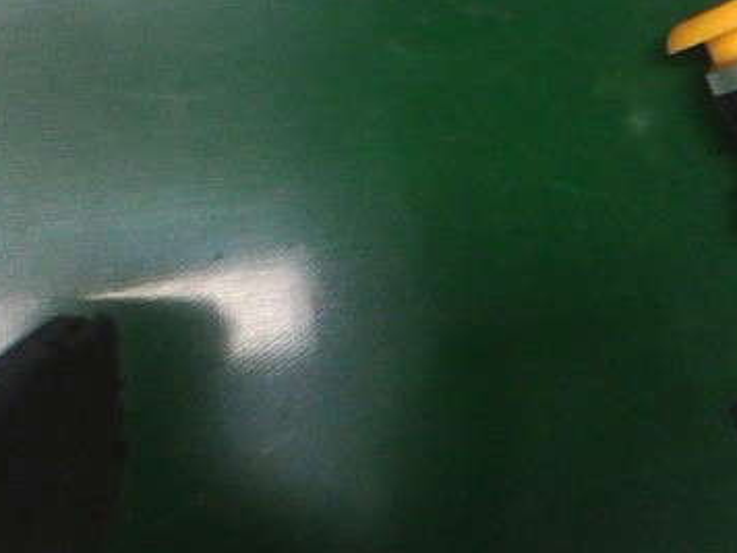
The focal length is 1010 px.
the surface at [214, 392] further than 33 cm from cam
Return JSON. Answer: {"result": false}
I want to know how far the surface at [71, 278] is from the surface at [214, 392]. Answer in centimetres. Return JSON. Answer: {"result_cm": 3.5}
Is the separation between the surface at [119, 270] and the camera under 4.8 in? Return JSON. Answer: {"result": false}
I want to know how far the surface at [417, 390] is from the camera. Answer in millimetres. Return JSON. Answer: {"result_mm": 210}
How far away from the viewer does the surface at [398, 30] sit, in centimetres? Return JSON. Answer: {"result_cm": 21.4}
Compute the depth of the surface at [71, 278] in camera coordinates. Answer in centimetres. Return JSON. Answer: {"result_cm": 19.9}
